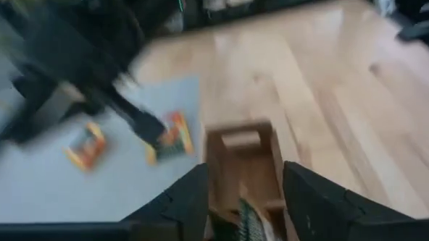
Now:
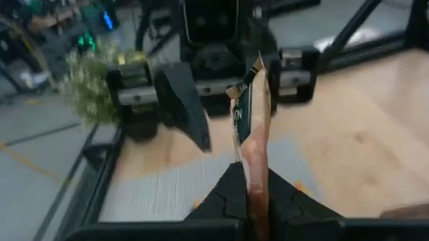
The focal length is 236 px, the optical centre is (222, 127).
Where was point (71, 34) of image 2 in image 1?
out of view
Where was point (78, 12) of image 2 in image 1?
out of view
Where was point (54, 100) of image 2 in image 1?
hidden
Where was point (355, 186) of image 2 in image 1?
[229, 118]
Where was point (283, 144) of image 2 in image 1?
[190, 79]
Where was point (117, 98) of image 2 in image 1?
moved
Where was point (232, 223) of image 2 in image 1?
on the gripper
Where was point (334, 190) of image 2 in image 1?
[210, 120]
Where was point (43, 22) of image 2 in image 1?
out of view
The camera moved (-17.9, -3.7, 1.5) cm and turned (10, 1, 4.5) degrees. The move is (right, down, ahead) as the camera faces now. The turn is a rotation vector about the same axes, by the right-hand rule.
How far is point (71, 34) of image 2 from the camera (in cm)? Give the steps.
Match in image 1: out of view, so can't triangulate
Depth ≈ 340.3 cm
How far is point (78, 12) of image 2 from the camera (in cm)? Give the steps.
Match in image 1: out of view, so can't triangulate
Depth ≈ 338.9 cm
